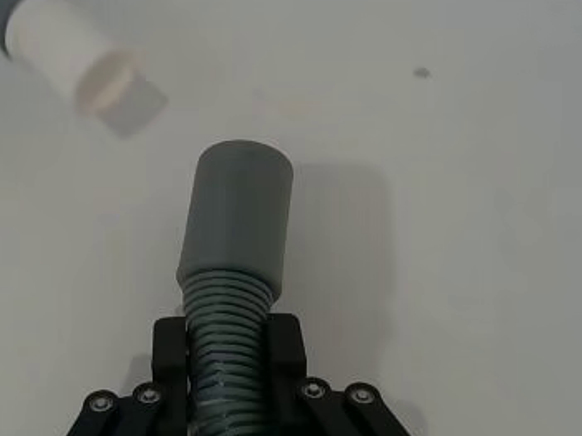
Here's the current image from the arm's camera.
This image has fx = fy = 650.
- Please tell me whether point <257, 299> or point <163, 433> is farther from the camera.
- point <257, 299>
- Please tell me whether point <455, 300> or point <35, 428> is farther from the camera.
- point <455, 300>
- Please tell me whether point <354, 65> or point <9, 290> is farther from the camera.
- point <354, 65>
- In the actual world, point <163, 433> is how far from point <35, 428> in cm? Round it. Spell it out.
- four centimetres
